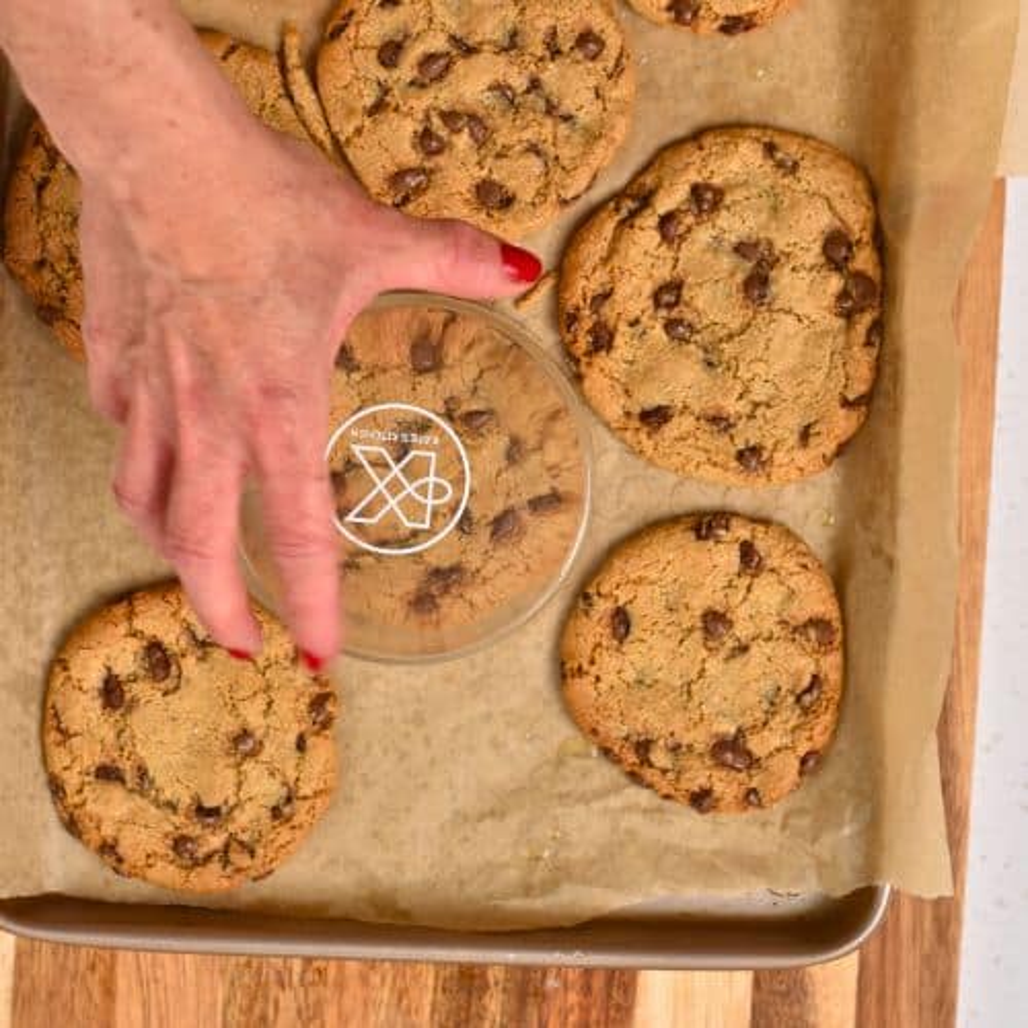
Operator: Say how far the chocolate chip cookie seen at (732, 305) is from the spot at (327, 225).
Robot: 16.7 centimetres.
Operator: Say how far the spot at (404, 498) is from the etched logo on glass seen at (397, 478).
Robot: 0.6 centimetres.
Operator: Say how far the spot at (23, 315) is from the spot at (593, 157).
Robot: 16.6 centimetres.
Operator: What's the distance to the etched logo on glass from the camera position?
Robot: 60.3 centimetres.
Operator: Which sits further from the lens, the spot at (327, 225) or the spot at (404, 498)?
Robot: The spot at (404, 498).
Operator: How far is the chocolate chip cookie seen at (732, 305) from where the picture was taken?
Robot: 60.9 centimetres.
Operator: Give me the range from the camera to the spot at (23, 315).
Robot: 61.8 centimetres.
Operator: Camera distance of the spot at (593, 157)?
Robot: 61.1 centimetres.
